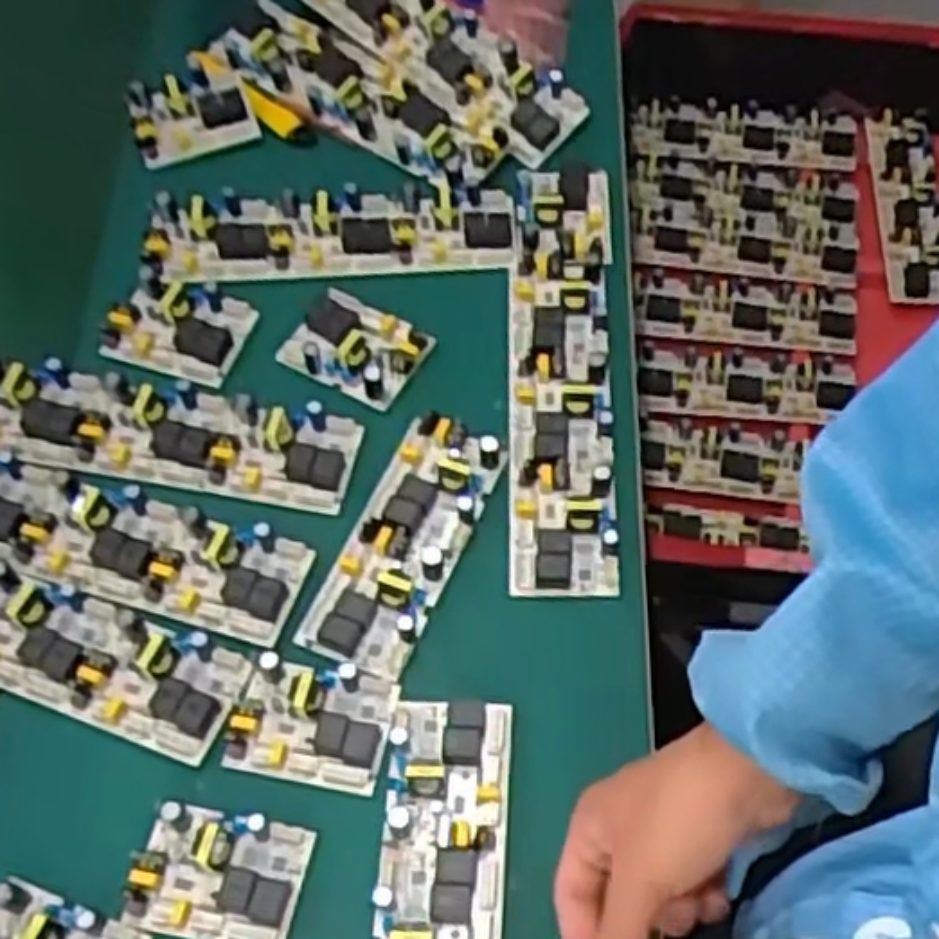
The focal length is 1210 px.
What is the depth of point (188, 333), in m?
0.756
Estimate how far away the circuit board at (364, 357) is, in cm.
75.6
